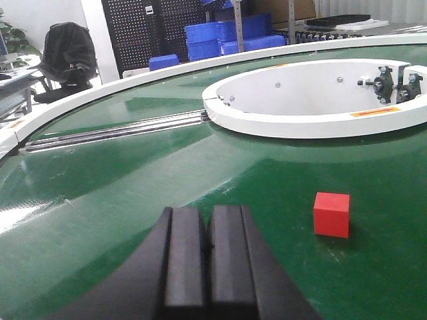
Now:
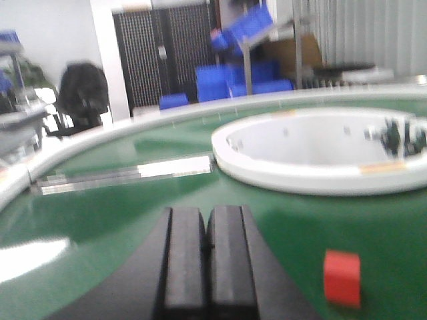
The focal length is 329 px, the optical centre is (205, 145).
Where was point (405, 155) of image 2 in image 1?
[398, 101]
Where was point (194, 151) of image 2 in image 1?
[185, 106]
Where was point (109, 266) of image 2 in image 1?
[103, 215]
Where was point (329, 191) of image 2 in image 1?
[320, 136]
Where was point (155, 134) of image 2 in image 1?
[145, 93]
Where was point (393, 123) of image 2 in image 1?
[387, 70]
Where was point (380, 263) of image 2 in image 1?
[369, 199]
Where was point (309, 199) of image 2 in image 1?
[300, 145]
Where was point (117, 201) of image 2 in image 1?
[109, 157]
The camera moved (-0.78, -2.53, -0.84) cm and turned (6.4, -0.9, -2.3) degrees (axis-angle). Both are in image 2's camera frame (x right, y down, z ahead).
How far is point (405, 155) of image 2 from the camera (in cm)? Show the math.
In image 1: (398, 101)
Lens distortion: small
With the camera's turn undone = (398, 101) rotated by (-6.4, 0.9, 2.3) degrees = (404, 146)
Disparity in y = 146 - 155 = -9 px, too small to triangulate
Depth by eye ≈ 91.7 cm
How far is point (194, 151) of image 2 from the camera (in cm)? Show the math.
In image 1: (185, 106)
Lens distortion: small
With the camera's turn undone = (185, 106) rotated by (-6.4, 0.9, 2.3) degrees = (191, 142)
Disparity in y = 142 - 151 = -9 px, too small to triangulate
Depth by eye ≈ 100.4 cm
